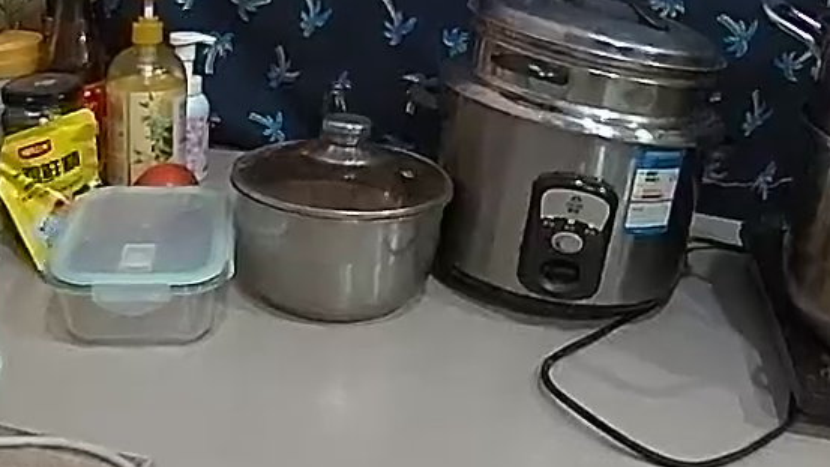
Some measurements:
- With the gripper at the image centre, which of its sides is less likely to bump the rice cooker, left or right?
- Left
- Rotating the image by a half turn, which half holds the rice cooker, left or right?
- Left
